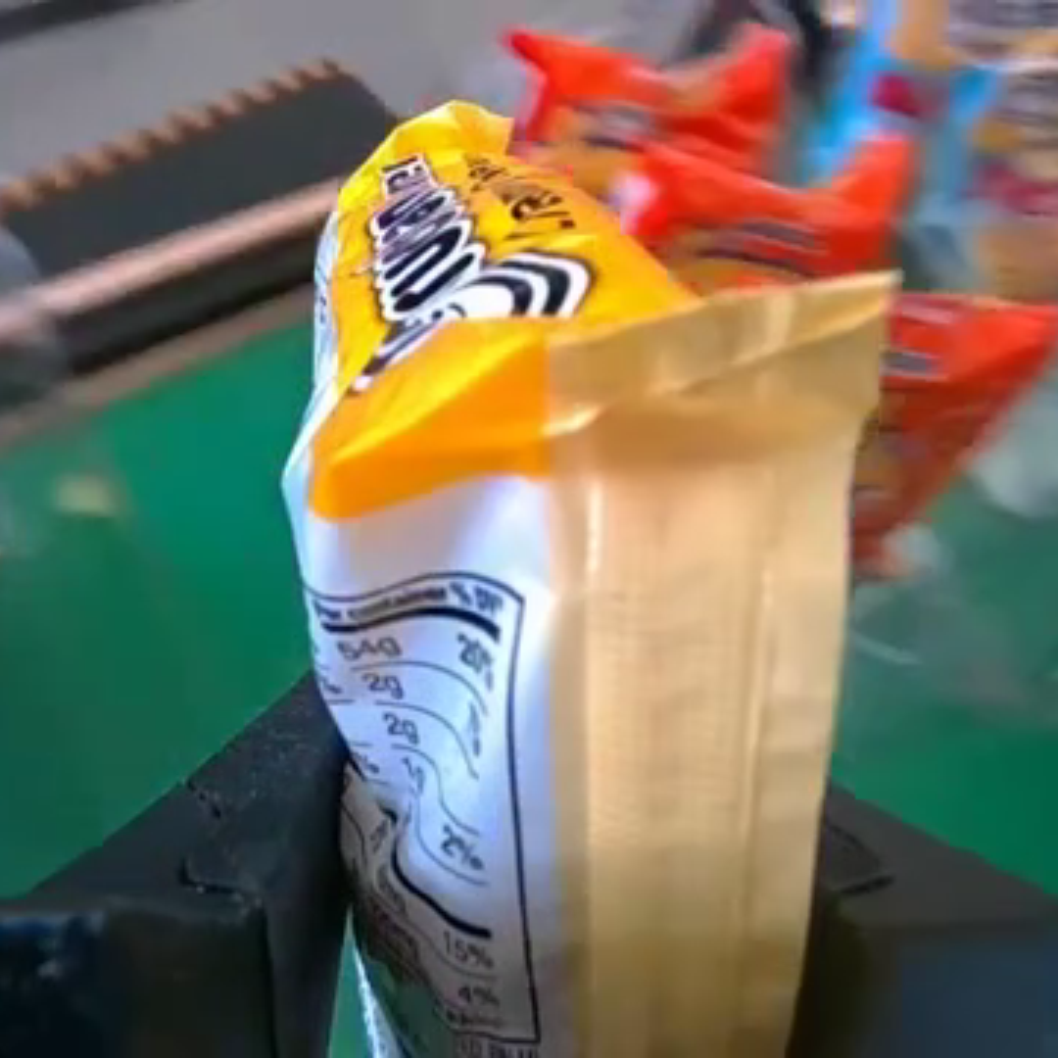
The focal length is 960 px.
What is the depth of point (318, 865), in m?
0.078
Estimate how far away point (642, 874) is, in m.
0.061
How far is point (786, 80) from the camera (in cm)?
34.4
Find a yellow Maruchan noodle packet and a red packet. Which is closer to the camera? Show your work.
Yellow Maruchan noodle packet: at (571, 459), depth ≈ 5.6 cm
Red packet: at (742, 230), depth ≈ 29.4 cm
Comparison: 5.6 < 29.4
Closer to the camera: yellow Maruchan noodle packet
